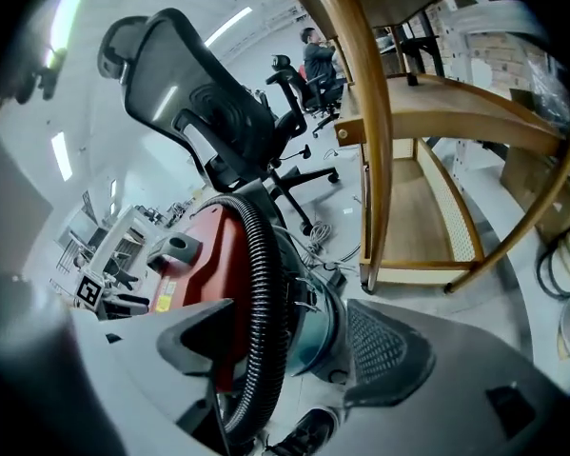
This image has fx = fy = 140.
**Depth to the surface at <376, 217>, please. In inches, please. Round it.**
6

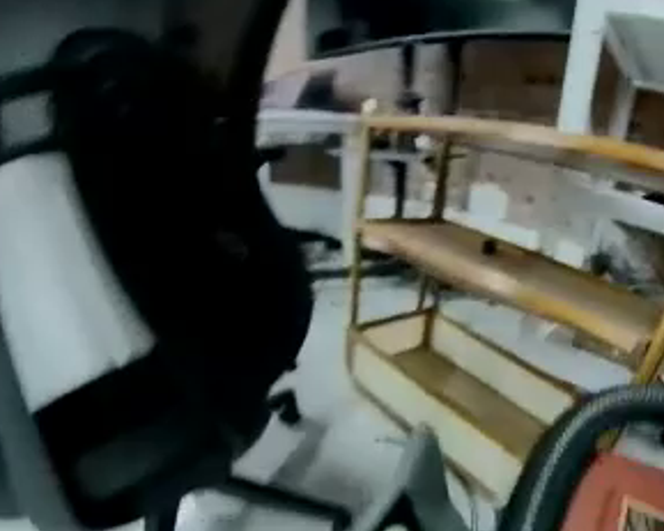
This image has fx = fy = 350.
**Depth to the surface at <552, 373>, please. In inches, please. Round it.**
29

